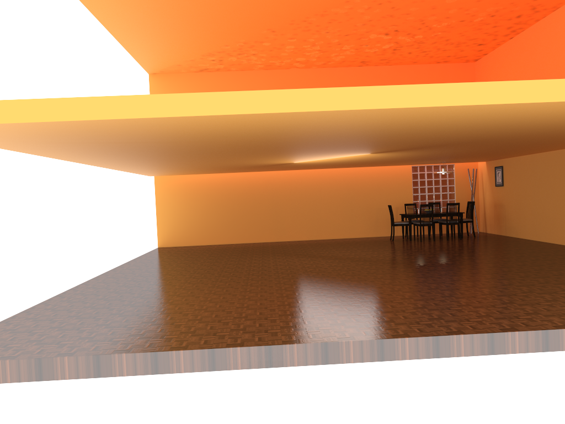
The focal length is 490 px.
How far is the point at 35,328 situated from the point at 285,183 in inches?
318

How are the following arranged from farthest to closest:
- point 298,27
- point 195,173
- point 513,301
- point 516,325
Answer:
point 195,173 → point 298,27 → point 513,301 → point 516,325

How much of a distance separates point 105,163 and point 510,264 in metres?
6.01

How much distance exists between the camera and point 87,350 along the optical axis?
12.2 feet

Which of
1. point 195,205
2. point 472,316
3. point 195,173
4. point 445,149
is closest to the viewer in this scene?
point 472,316

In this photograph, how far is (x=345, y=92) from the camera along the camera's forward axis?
360 centimetres

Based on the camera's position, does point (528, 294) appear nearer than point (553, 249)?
Yes

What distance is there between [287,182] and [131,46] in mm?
4645

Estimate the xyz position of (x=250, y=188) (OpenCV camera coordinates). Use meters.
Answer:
(-0.79, -0.57, 11.97)

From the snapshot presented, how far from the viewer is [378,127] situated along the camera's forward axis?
4672 mm

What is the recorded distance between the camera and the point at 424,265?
713 cm

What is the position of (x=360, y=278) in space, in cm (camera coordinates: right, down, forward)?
(101, 86, 631)

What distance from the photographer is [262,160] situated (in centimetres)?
809

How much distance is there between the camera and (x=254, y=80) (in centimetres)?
1189

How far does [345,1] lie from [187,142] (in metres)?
4.31

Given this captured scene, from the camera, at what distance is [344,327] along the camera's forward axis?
405 centimetres

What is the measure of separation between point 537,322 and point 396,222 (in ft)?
23.1

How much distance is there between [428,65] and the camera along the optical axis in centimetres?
1204

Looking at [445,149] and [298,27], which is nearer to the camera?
[445,149]

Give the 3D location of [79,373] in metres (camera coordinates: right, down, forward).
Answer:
(-1.49, 1.18, 3.59)

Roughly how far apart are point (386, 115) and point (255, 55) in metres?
7.35

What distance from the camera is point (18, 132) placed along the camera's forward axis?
12.9ft

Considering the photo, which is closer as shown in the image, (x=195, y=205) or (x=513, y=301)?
(x=513, y=301)
